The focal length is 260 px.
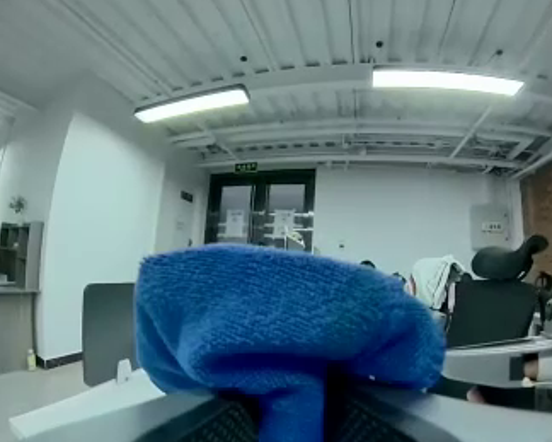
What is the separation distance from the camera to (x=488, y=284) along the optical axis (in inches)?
31.21

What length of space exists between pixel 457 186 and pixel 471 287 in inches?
128.11

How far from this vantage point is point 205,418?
2.34 inches

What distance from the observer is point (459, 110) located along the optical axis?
251.4 cm

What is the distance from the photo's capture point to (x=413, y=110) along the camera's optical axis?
8.900 ft

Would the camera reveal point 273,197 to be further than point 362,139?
Yes

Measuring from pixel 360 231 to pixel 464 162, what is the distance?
179.1 centimetres

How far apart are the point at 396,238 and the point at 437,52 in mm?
2455

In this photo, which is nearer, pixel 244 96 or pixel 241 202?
pixel 244 96

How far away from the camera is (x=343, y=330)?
0.070m

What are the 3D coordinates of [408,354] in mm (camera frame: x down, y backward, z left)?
(43, -73, -44)

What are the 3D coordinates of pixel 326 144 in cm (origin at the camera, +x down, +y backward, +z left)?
(-115.0, -378.1, -74.1)

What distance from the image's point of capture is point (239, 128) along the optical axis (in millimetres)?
3262

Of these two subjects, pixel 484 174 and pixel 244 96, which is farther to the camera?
pixel 484 174

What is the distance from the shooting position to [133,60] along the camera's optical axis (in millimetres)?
2164

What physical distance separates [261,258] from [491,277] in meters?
1.088

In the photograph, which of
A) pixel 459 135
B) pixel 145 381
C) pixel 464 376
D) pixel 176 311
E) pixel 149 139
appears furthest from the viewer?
pixel 149 139

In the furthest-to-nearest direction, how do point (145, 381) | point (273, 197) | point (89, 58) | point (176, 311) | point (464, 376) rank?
point (273, 197), point (89, 58), point (145, 381), point (464, 376), point (176, 311)

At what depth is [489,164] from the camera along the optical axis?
3.025 meters

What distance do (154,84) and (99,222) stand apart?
160.5 centimetres

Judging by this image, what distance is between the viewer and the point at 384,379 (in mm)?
76

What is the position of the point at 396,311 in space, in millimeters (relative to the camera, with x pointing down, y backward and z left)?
(28, -74, -38)

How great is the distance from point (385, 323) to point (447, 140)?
3.926 m
